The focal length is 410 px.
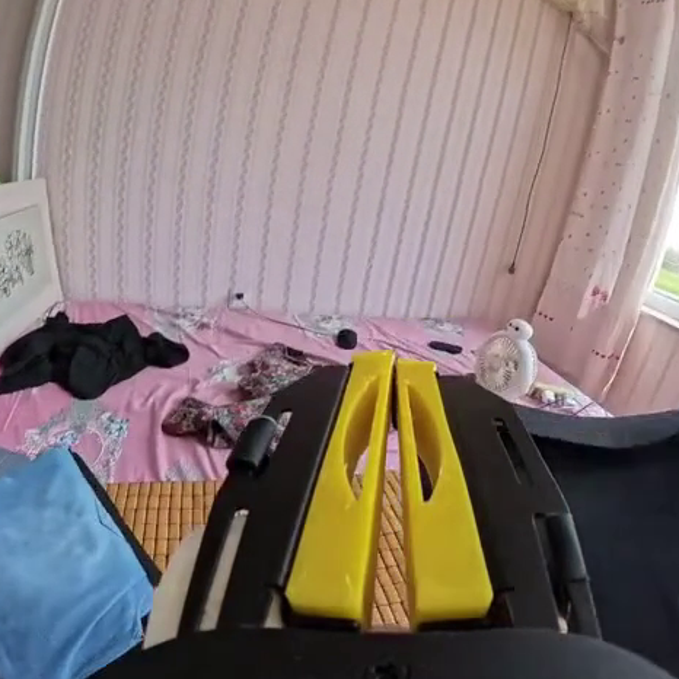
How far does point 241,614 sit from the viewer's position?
58 mm

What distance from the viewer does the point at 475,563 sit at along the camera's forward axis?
0.062 meters

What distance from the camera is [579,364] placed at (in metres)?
2.109

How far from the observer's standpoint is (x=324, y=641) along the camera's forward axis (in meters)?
0.049

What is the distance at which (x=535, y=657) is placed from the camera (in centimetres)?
4.2
